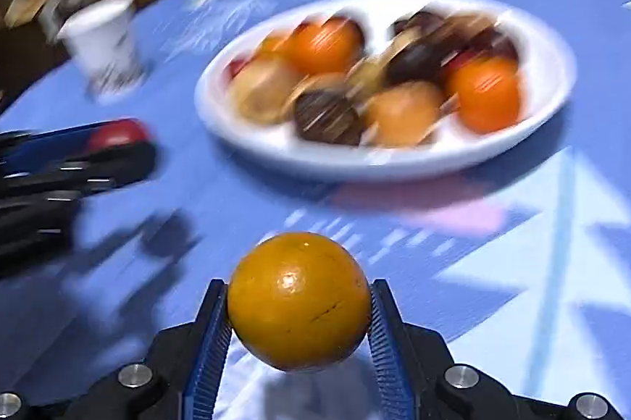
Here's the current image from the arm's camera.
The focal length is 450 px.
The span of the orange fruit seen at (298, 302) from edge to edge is 4 cm.
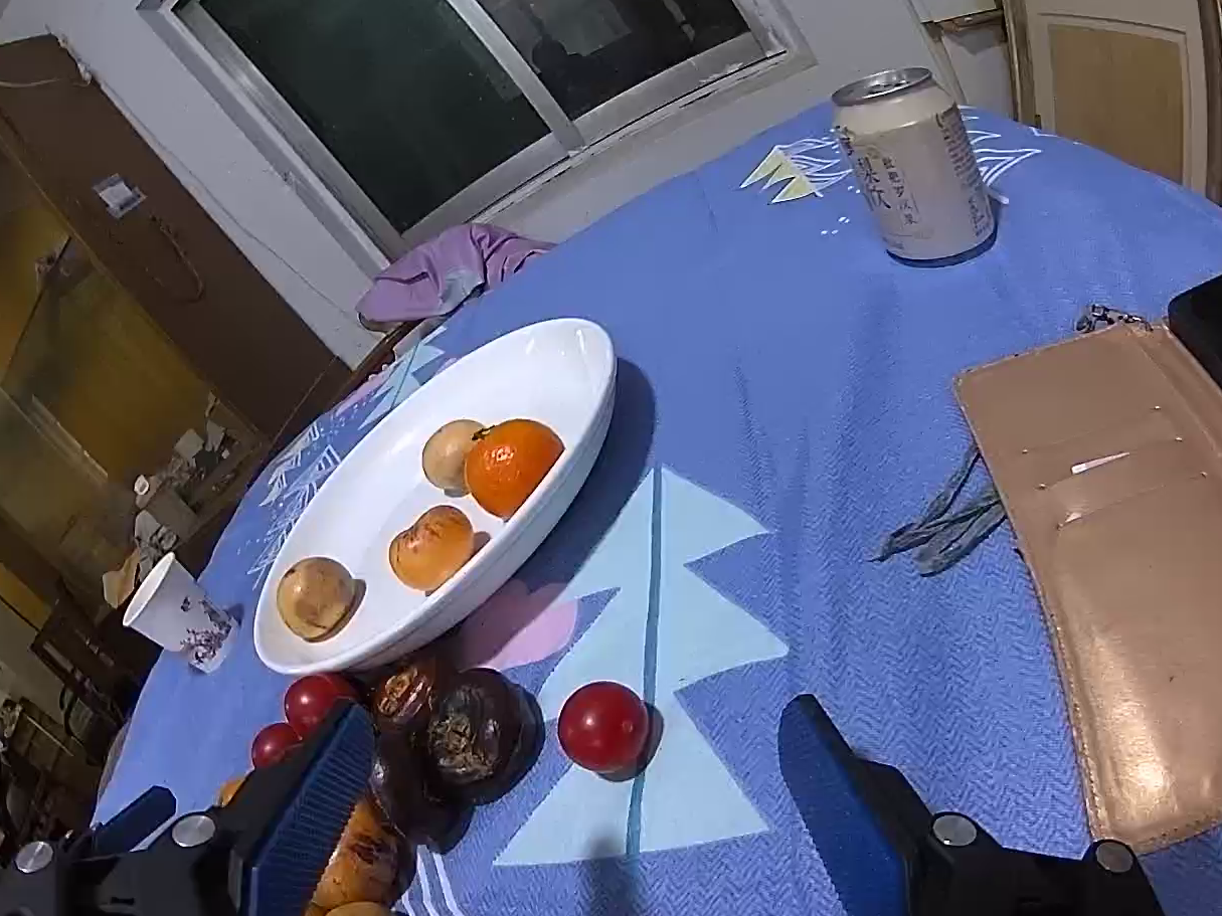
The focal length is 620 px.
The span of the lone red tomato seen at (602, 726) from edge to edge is 3 cm.
